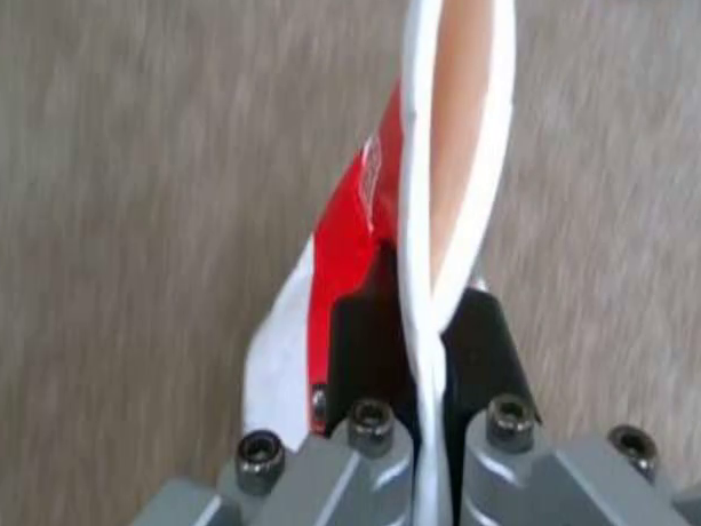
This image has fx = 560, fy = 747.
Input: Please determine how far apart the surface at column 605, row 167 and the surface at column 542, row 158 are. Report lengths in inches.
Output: 1.4 inches
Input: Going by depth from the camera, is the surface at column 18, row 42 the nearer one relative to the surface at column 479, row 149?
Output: nope
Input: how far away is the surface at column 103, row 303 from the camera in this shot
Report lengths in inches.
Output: 7.1 inches
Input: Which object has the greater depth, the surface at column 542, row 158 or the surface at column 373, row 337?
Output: the surface at column 542, row 158
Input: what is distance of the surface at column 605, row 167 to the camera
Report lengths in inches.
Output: 10.5 inches
